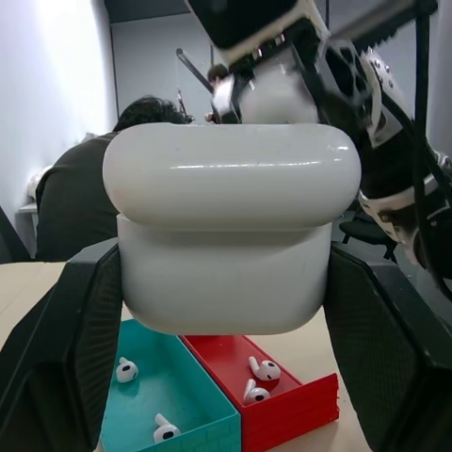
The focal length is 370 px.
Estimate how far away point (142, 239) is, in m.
0.09
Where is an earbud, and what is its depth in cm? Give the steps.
Pixel: (268, 372)
Endpoints: (249, 366), (280, 374)
Apparent size = √((280 − 249)² + (374 − 366)²) = 32 px
Real size ≈ 2.7 cm
Distance = focal length × real size / apparent size = 370 × 2.7 / 32 = 31.2 cm
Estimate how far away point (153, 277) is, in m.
0.09
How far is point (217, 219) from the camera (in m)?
0.08
